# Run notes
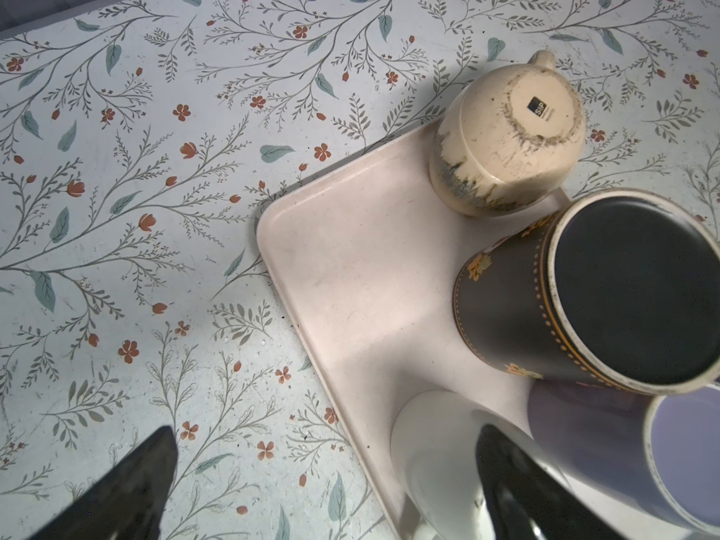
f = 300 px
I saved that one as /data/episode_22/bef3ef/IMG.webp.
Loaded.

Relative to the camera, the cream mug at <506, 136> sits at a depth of twenty centimetres.
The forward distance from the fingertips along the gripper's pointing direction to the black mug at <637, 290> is seven centimetres.
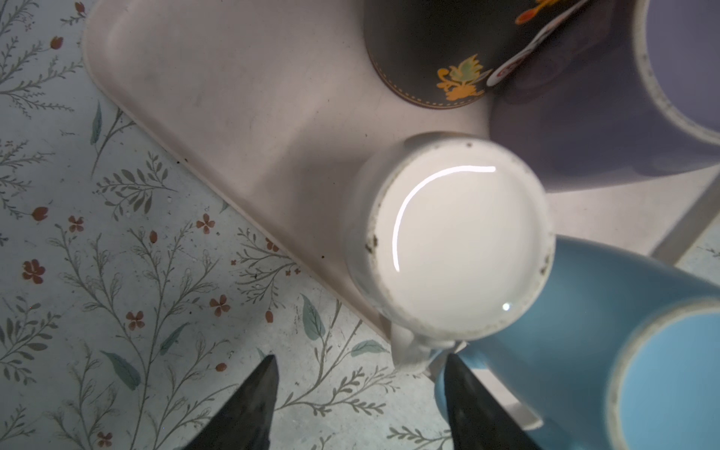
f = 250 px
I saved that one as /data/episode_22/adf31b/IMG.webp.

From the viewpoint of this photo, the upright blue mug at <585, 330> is eight centimetres away.
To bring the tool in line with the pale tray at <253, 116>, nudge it left.
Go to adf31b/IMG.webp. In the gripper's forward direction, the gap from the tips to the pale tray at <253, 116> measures twelve centimetres.
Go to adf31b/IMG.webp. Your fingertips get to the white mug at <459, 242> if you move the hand three centimetres right, five centimetres up and zero centimetres back.
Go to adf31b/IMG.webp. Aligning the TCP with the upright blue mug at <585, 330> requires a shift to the right.
